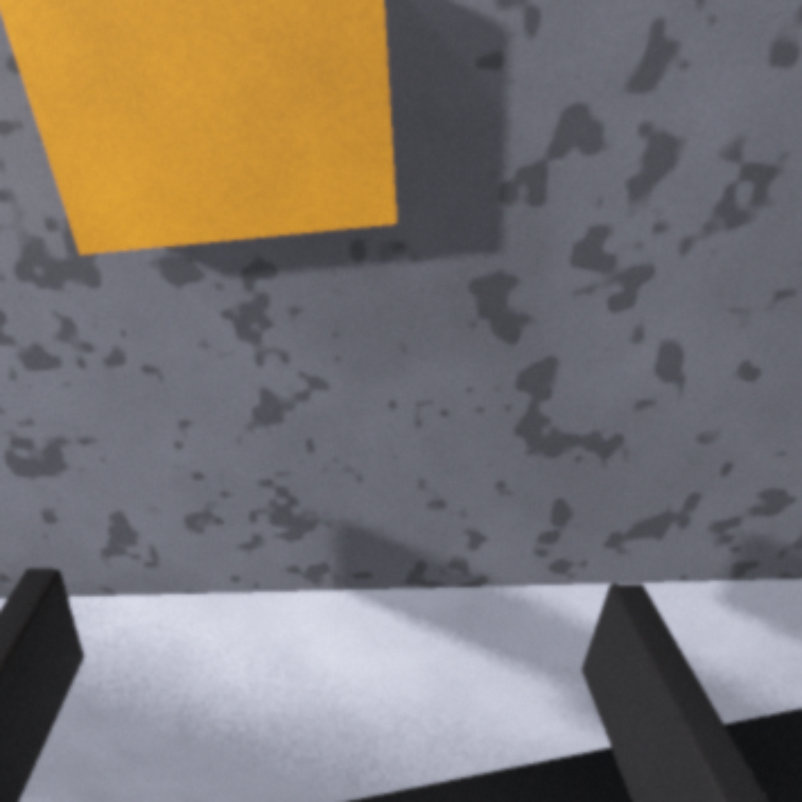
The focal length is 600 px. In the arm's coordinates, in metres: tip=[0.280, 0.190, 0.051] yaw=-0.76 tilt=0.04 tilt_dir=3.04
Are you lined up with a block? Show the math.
Block: pixel (213, 100)
Where the gripper would land: (343, 471)
Offset right in the picture ≈ -0.020 m
Offset up in the picture ≈ 0.080 m
Picture right, in the arm's axes = (cos(yaw), sin(yaw)) = (cos(-0.76), sin(-0.76)) = (0.725, -0.689)
Picture up, in the arm's axes = (-sin(yaw), cos(yaw)) = (0.689, 0.725)
Move = offset right × picture right + offset up × picture up = -0.020 × (0.725, -0.689) + 0.080 × (0.689, 0.725) = (0.041, 0.072) m
New position = tip + move = (0.280, 0.190) + (0.041, 0.072) = (0.321, 0.262) m
Length of the move = √(0.041² + 0.072²) = 0.083 m
Lined up (within 0.02 m)? 0.083 ≥ 0.02, so no
